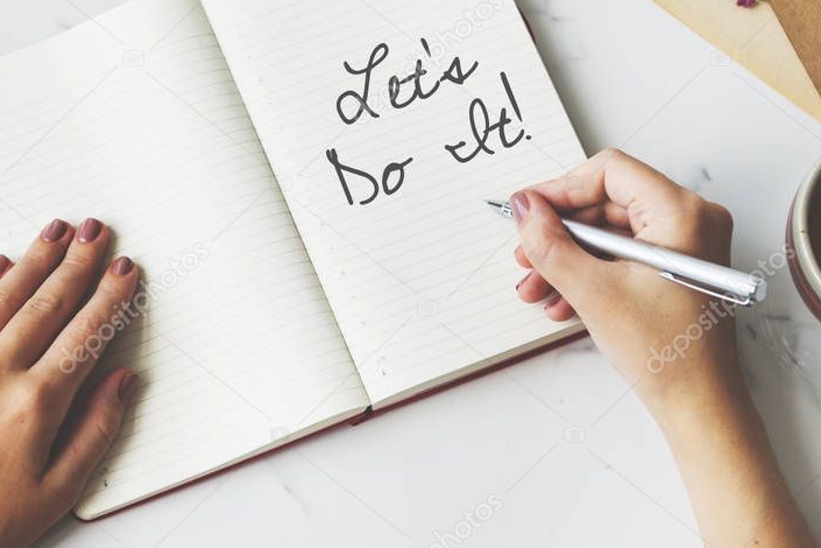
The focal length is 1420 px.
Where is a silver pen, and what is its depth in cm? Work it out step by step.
Position in the image: (664, 261)
Opposite edges: (488, 201), (764, 296)
Apparent size = √((764 − 488)² + (296 − 201)²) = 292 px
Actual size ≈ 12.3 cm
Depth = focal length × actual size ÷ apparent size = 1420 × 12.3 ÷ 292 = 59.8 cm
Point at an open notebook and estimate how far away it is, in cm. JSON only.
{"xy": [278, 184], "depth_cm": 67.2}
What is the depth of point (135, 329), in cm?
66.5
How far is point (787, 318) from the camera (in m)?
0.675
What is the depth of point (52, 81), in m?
0.684
